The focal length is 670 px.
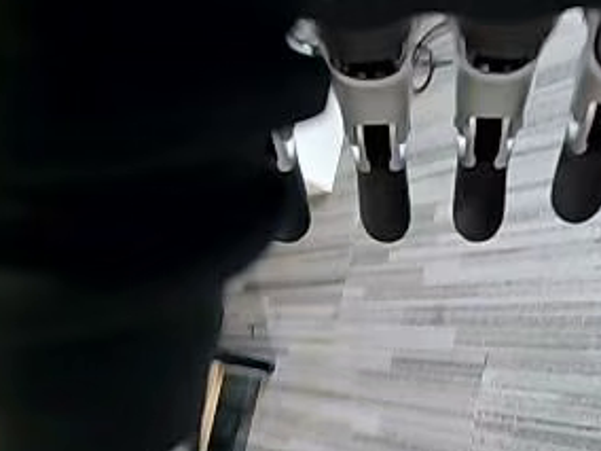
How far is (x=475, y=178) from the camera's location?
168mm

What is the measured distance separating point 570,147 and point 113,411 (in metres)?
0.133

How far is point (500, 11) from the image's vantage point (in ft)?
0.241

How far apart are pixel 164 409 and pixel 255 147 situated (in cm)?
2.6

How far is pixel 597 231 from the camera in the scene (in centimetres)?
75.8

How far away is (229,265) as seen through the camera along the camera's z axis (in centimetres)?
6.3

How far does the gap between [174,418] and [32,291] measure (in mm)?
19

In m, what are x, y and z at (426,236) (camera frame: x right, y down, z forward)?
(0.192, 0.015, 0.995)

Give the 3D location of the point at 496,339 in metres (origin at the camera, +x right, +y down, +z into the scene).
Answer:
(0.254, 0.144, 0.821)

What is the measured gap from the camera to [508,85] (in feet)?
0.445

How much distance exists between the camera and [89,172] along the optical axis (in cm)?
5.2

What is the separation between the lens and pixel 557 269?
78.2 cm

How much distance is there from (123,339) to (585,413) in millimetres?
732

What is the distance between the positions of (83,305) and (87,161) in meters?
0.011

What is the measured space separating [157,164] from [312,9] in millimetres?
19

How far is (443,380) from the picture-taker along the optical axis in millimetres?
870

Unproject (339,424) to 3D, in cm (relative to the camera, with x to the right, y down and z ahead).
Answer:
(6.3, 31.5, 101.6)

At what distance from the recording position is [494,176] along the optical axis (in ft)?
0.548
